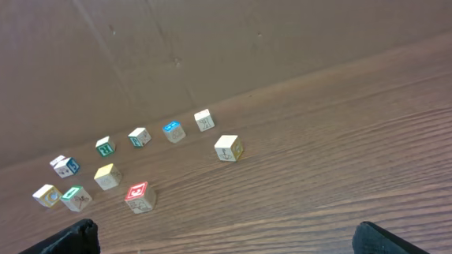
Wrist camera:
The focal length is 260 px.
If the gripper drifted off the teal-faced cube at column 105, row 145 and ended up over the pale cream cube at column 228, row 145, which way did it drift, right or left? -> right
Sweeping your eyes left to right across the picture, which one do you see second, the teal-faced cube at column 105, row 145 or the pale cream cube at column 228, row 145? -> the pale cream cube
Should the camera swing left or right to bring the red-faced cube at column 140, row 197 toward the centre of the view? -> left
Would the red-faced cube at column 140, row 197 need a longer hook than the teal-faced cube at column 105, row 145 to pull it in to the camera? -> no
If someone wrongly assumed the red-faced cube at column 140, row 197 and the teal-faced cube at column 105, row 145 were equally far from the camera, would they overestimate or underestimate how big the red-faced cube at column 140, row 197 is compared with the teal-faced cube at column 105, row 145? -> overestimate
